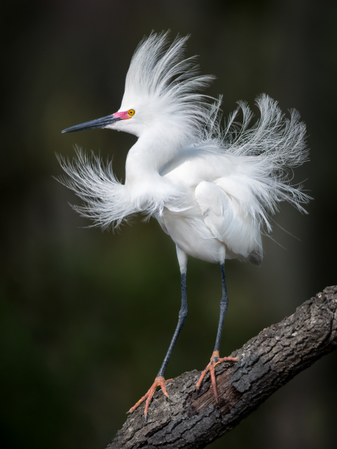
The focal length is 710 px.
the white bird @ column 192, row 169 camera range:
38 in
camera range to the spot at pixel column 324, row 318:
33 in
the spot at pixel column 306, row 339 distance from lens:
33 in
